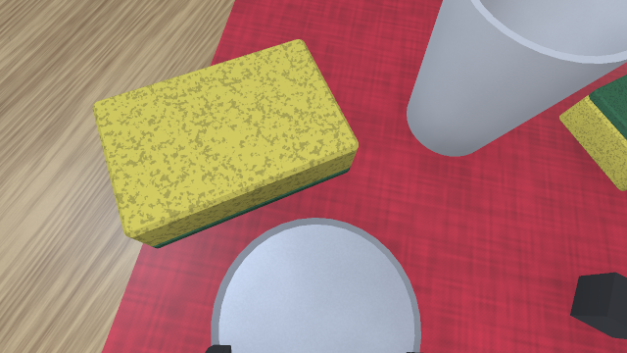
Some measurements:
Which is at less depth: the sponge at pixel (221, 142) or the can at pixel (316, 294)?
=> The closer one is the can.
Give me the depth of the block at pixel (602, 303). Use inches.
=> Maybe 6.1in.
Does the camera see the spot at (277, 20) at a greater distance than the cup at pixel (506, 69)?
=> Yes.
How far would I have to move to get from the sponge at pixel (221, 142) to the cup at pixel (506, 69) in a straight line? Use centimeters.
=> 12.2cm or so.
